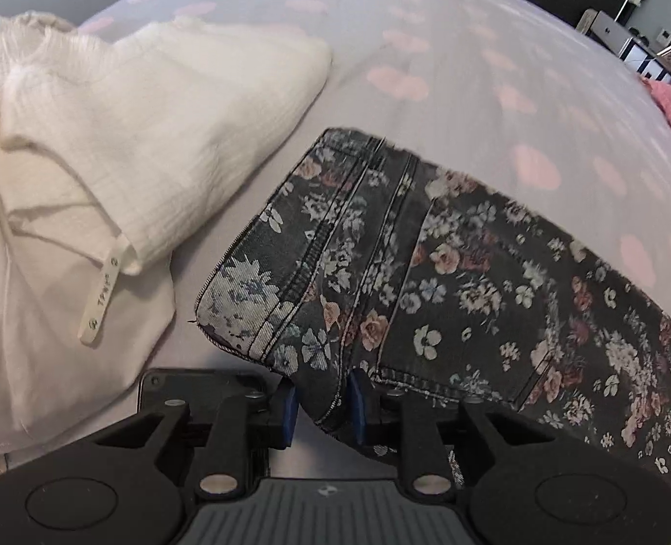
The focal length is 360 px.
**What's the depth to point <621, 239>?
A) 7.6 in
B) 12.4 in**
B

**What's the camera depth reading for point <597, 90>?
A) 21.7 in
B) 36.8 in**
A

**I'm trying to figure out how much farther back point <351, 103> is than point <143, 224>. Any idea?
A) 3.8 in
B) 6.1 in**
B

**How far is it from point <621, 239> over to point <112, 225>?
A) 80.2 in
B) 38.2 in
C) 8.7 in
D) 18.2 in**
D

**What's the depth of point <112, 225> in this frame?
A) 6.0 in
B) 3.6 in
C) 2.2 in**
A

